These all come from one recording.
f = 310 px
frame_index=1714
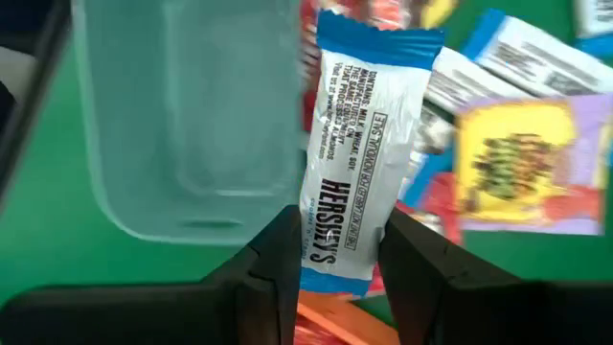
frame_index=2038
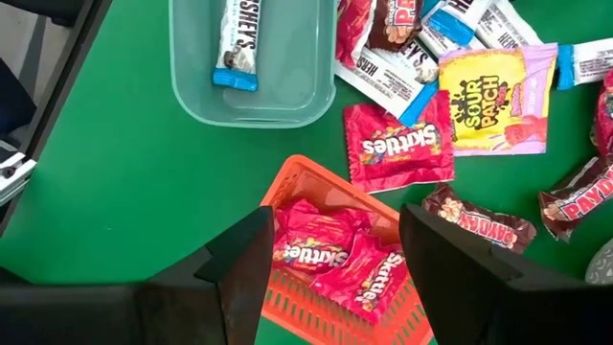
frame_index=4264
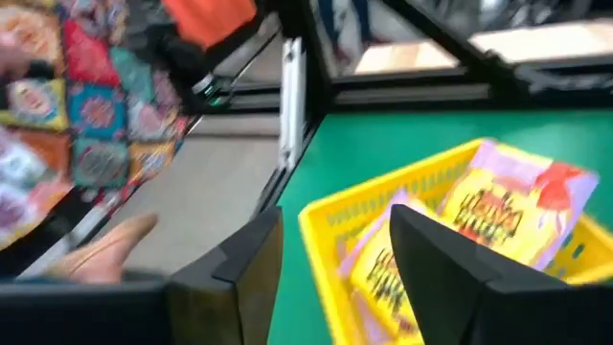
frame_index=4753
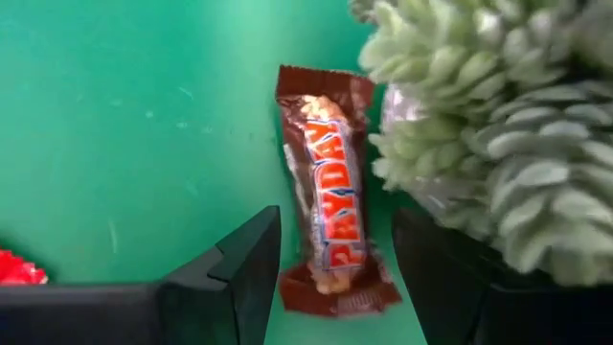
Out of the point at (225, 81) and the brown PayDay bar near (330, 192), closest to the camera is the brown PayDay bar near (330, 192).
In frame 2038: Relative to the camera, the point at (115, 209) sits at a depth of 11 inches.
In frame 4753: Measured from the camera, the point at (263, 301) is 3 inches away.
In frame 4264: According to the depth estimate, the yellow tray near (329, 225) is 9 inches from the camera.
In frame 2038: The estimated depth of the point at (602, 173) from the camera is 9 inches.
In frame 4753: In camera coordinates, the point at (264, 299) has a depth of 3 inches.
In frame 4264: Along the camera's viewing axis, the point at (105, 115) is 66 inches out.
